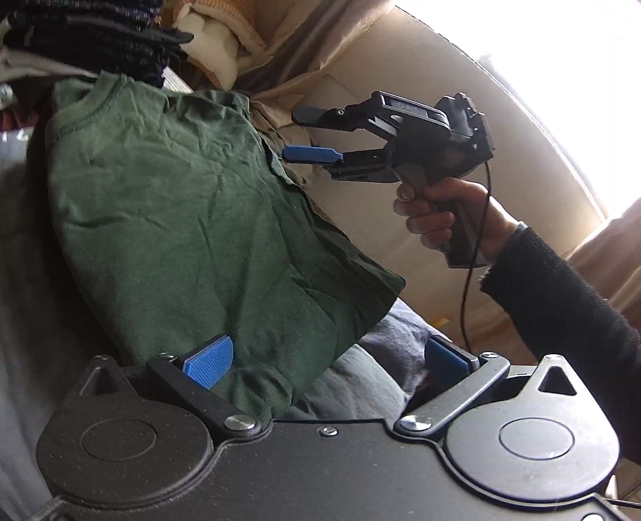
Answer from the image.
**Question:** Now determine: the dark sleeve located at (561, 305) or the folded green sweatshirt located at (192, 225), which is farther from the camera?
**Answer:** The dark sleeve.

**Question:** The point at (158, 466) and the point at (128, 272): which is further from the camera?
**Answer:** The point at (128, 272).

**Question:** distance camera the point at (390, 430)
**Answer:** 61 mm.

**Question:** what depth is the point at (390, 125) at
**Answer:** 245 mm.

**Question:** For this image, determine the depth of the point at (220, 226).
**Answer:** 210 mm.

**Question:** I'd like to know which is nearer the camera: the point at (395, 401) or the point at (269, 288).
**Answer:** The point at (269, 288).

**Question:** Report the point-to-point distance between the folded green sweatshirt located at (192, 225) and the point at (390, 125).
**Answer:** 187 mm.

